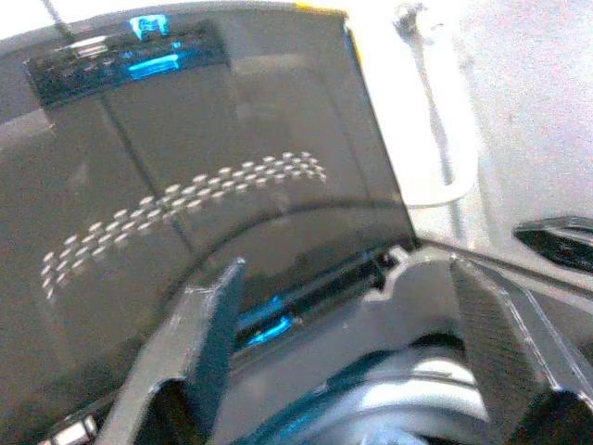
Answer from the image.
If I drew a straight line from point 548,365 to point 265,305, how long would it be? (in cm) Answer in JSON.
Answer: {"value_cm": 31.8}
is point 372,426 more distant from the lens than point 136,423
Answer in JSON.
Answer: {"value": true}
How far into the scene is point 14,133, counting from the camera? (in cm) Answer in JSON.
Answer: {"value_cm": 26.9}
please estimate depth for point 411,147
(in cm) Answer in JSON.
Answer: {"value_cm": 65.9}
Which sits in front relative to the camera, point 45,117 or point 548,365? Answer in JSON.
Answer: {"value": "point 548,365"}
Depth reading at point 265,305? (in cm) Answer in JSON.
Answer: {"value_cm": 36.9}
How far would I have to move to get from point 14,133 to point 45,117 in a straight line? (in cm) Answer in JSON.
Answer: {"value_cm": 2.4}
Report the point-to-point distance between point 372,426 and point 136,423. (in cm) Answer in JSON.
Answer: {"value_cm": 42.7}
